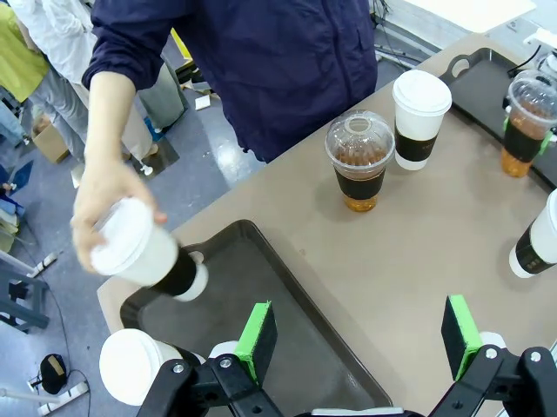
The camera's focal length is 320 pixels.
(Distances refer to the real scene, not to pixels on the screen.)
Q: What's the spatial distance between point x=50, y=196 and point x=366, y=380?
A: 2610 millimetres.
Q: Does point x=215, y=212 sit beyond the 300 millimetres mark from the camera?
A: Yes.
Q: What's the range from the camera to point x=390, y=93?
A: 625 millimetres.
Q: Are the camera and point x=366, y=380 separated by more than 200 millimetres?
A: Yes.
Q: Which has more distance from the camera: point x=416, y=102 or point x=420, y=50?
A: Point x=420, y=50.
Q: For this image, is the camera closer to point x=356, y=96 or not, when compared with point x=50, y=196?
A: Yes.
